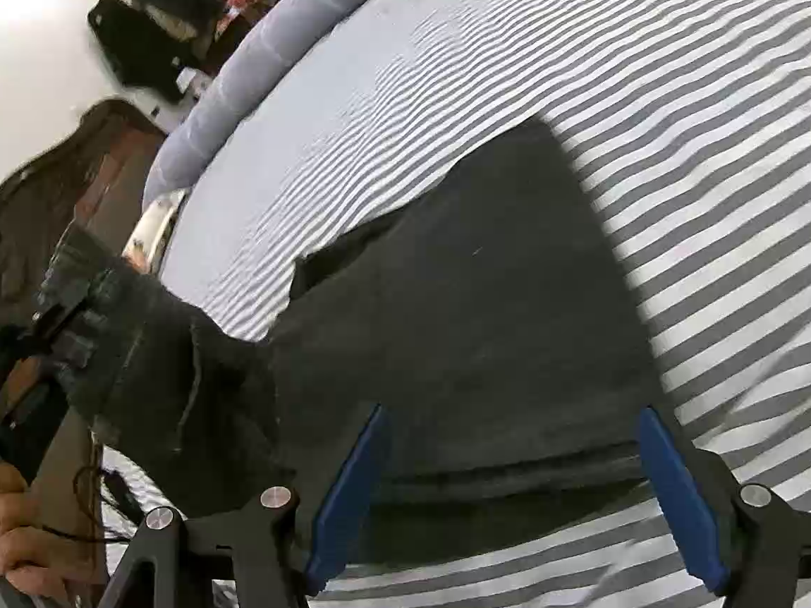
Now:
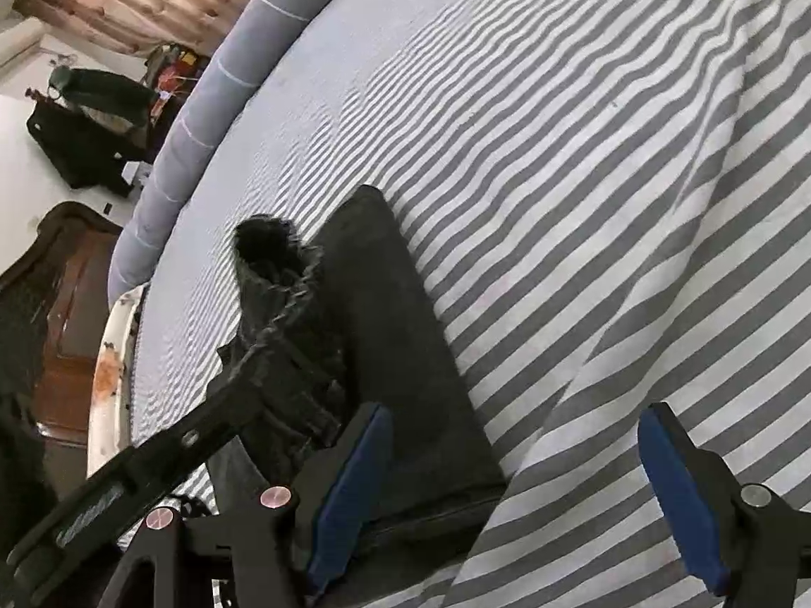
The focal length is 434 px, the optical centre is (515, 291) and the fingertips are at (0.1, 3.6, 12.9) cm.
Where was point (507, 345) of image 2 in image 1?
[698, 299]
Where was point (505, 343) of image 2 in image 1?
[696, 297]
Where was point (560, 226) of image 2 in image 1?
[758, 200]
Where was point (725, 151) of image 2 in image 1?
out of view
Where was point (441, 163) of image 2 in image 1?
[620, 116]
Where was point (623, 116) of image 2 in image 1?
out of view
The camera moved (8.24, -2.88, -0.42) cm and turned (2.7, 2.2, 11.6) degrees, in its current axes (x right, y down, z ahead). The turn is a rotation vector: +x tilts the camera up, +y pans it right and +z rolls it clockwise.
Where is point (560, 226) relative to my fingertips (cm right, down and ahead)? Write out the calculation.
Match in image 1: (758, 200)
Lens distortion: too large to triangulate
Estimated depth: about 20.0 cm
Right of the camera = (x - centre x) * depth / focal length = (560 - 515) * 20.0 / 434 = 2.1 cm
Down from the camera = (y - centre y) * depth / focal length = (226 - 291) * 20.0 / 434 = -3.0 cm
Offset = (right, down, depth) - fingertips = (2.1, -3.0, 20.0) - (0.1, 3.6, 12.9) = (2.0, -6.6, 7.1) cm
Between the fingers? no
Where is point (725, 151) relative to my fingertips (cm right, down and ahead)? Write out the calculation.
Match in image 1: out of view, so can't triangulate
Estimated depth: about 16.5 cm
Right of the camera: about 9.1 cm
Down from the camera: about -6.0 cm
Offset = (right, down, depth) - fingertips = (9.1, -6.0, 16.5) - (0.1, 3.6, 12.9) = (9.0, -9.6, 3.6) cm
Between the fingers? no
